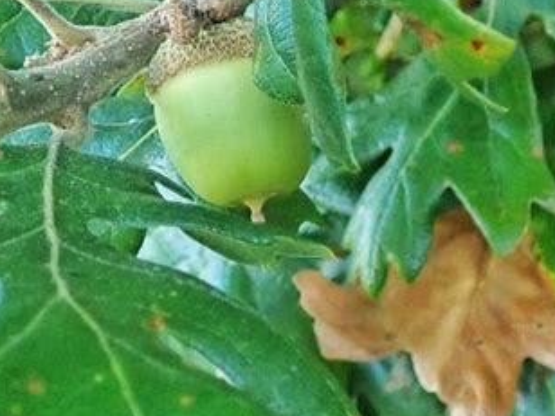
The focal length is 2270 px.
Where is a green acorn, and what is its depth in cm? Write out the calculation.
Location: (226, 119)
Edges: (170, 40), (271, 197)
Size in the image = sqrt((271 - 170)^2 + (197 - 40)^2) = 187 px
True size: about 2.5 cm
Distance from the camera = focal length * true size / size in the image = 2270 * 2.5 / 187 = 30.3 cm
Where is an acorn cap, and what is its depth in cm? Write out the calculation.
Location: (202, 51)
Edges: (148, 72), (253, 29)
Size in the image = sqrt((253 - 148)^2 + (72 - 29)^2) = 113 px
True size: about 1.5 cm
Distance from the camera = focal length * true size / size in the image = 2270 * 1.5 / 113 = 30.1 cm
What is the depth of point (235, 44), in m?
0.307
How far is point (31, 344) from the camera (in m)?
0.255
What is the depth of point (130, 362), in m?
0.252
